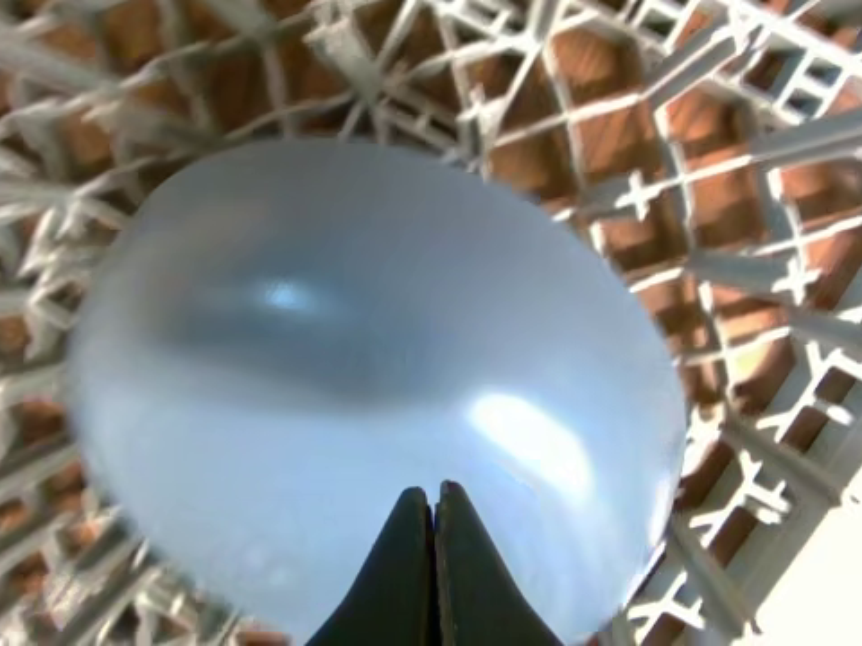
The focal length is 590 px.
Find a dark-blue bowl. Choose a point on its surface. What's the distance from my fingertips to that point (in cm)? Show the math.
Where the fingertips would meet: pixel (419, 534), depth ≈ 9.5 cm
Dark-blue bowl: pixel (374, 361), depth ≈ 13.5 cm
Ahead = object depth - fingertip depth = 13.5 - 9.5 = 4.0 cm
Right of the fingertips ≈ -1.0 cm
Down from the fingertips ≈ -2.5 cm
Distance = √(ahead² + right² + down²) = √(4.0² + (-1.0)² + (-2.5)²) = 4.8 cm
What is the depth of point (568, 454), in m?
0.14
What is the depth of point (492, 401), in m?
0.13
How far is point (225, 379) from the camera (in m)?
0.15
